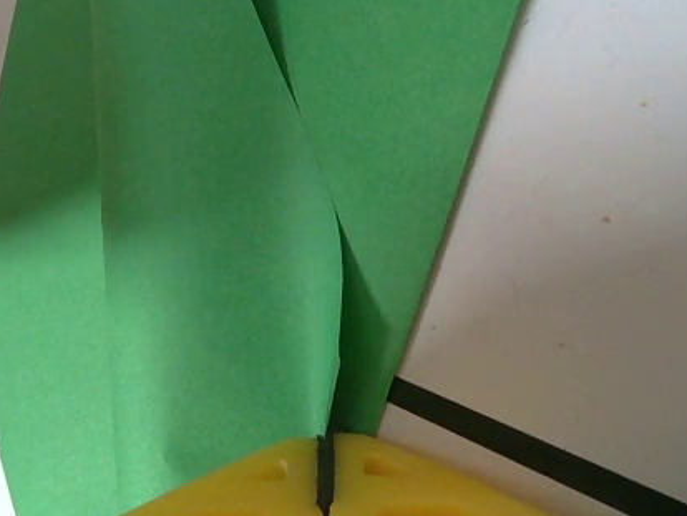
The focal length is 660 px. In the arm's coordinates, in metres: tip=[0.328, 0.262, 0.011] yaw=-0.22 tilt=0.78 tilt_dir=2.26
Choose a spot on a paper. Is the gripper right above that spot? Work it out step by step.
Paper: at (214, 241)
Spot straight below the gripper: (336, 468)
Gap right in the picture ≈ -0.017 m
Gap up in the picture ≈ 0.033 m
Picture right, in the arm's axes = (cos(yaw), sin(yaw)) = (cos(-0.22), sin(-0.22)) = (0.976, -0.218)
Picture up, in the arm's axes = (-sin(yaw), cos(yaw)) = (0.218, 0.976)
Move = gap right × picture right + gap up × picture up = -0.017 × (0.976, -0.218) + 0.033 × (0.218, 0.976) = (-0.009, 0.036) m
Target = tip + move = (0.328, 0.262) + (-0.009, 0.036) = (0.319, 0.298) m
Length of the move = √((-0.009)² + 0.036²) = 0.037 m
Lined up (within 0.02 m)? 0.037 ≥ 0.02, so no
